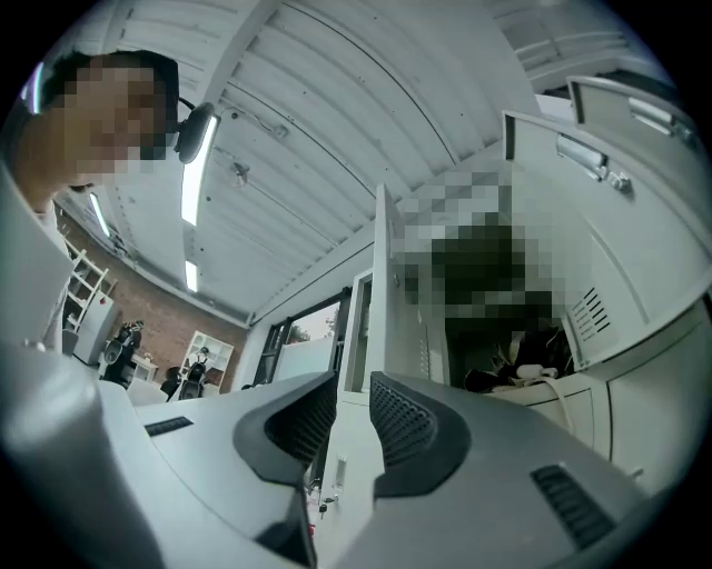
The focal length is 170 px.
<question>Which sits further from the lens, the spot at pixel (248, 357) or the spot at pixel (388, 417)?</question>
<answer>Probably the spot at pixel (248, 357).</answer>
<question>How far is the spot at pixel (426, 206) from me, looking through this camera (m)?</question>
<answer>The camera is 1.21 meters from the spot at pixel (426, 206).</answer>
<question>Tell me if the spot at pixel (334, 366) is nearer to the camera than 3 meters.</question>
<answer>yes</answer>
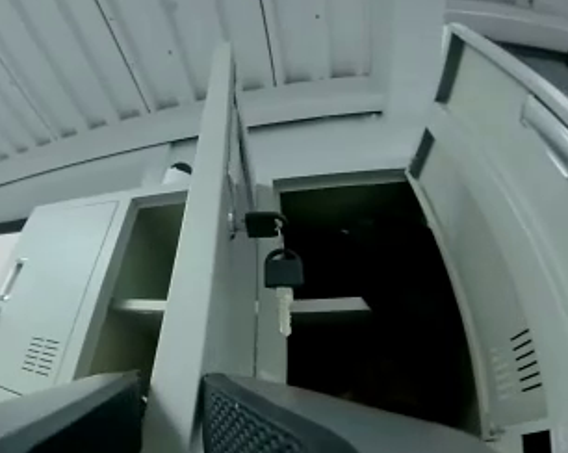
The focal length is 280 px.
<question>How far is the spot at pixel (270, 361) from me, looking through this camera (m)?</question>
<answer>The camera is 0.33 meters from the spot at pixel (270, 361).</answer>
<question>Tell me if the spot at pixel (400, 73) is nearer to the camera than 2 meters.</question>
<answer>yes</answer>
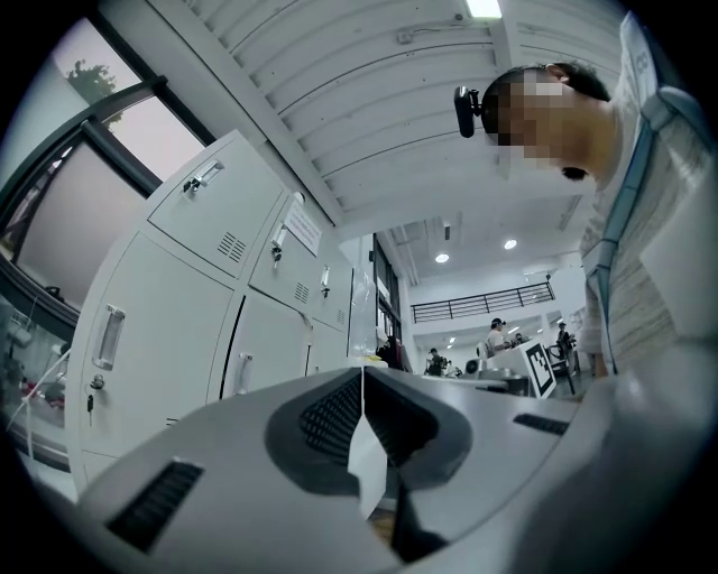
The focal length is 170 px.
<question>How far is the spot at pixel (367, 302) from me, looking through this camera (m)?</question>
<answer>The camera is 1.29 meters from the spot at pixel (367, 302).</answer>
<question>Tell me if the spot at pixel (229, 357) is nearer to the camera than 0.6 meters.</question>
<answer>yes</answer>
